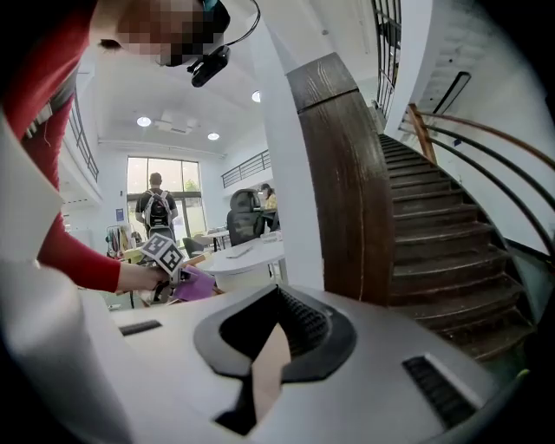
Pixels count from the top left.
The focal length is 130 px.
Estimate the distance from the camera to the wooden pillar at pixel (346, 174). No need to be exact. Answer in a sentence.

The wooden pillar at pixel (346, 174) has a depth from the camera of 8 inches.

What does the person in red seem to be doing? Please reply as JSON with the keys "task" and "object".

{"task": "handling something with a device that has a black-and-white marker on it", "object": "purple item"}

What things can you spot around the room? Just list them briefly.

Curved staircase, railings, white tables, office chair, large window, ceiling lights, people, backpack, black-and-white marker, purple item

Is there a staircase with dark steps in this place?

Yes, on the right.

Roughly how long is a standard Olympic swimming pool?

An Olympic swimming pool is 50 metres long.

